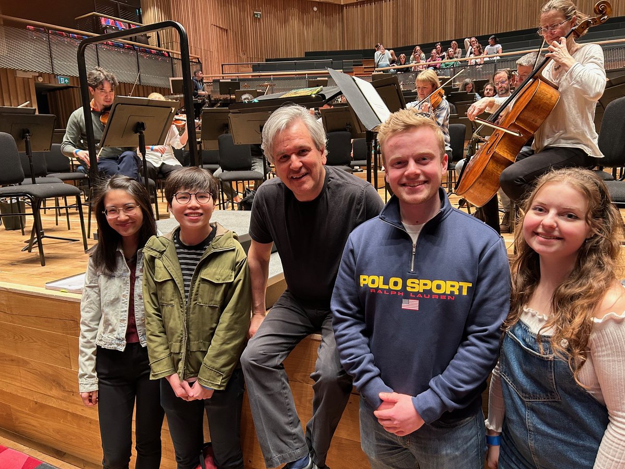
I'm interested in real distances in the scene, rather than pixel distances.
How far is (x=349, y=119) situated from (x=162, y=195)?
315cm

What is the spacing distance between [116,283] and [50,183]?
2.77 m

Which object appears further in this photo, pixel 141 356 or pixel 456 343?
pixel 141 356

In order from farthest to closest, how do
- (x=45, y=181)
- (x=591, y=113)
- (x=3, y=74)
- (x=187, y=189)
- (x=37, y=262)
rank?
(x=3, y=74), (x=45, y=181), (x=37, y=262), (x=591, y=113), (x=187, y=189)

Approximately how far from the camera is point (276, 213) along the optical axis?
147cm

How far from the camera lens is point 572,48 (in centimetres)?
217

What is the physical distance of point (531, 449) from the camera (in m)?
1.07

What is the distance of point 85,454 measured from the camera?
2.33 meters

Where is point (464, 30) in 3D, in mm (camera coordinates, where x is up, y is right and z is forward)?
(6264, 4667, 13858)

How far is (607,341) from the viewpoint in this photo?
93 cm

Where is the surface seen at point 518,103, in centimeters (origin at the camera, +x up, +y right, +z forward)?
(63, 98, 215)

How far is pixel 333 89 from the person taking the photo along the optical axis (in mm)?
2838

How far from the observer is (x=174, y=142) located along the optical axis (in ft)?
14.7

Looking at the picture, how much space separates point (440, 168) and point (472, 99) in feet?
19.8

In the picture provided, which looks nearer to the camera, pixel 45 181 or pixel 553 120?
pixel 553 120

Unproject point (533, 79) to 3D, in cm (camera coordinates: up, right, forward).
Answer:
(75, 107, 218)

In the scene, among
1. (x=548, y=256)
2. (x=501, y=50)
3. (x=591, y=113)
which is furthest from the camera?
(x=501, y=50)

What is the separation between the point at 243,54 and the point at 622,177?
1347cm

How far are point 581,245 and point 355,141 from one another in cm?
418

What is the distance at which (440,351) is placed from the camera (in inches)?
43.6

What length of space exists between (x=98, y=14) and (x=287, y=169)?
10980 millimetres

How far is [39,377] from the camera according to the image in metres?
2.29

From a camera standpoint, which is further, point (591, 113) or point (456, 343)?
point (591, 113)
